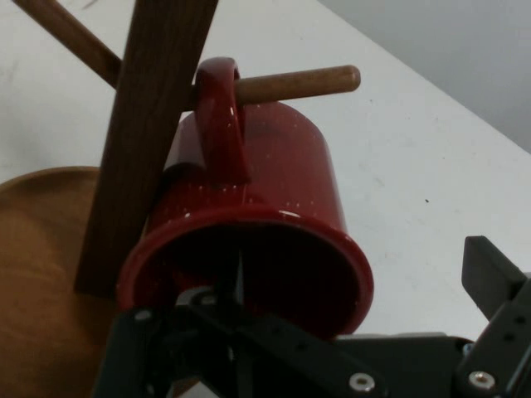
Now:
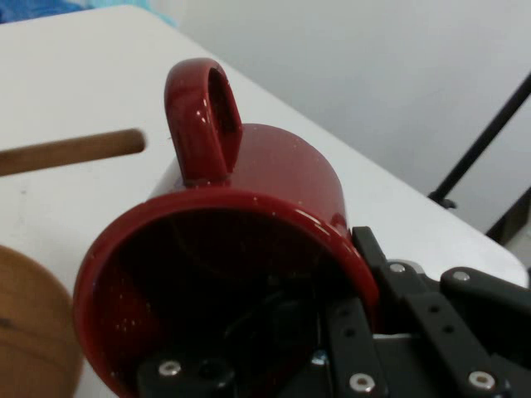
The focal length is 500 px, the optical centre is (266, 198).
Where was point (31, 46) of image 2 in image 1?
out of view
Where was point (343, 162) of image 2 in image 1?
[469, 131]
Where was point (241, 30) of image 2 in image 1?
out of view
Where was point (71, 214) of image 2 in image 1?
hidden
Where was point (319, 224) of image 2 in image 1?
moved
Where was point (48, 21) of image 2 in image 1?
out of view
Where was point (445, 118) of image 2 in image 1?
out of view
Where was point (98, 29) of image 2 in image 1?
out of view
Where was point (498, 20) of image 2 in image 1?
out of view
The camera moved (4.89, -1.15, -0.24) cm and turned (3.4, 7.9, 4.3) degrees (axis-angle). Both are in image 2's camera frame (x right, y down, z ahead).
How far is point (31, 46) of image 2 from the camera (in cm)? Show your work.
Same point in image 1: out of view, so can't triangulate
Depth by eye: about 49.6 cm
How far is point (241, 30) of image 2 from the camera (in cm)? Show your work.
Same point in image 1: out of view, so can't triangulate
Depth by eye: about 105.1 cm
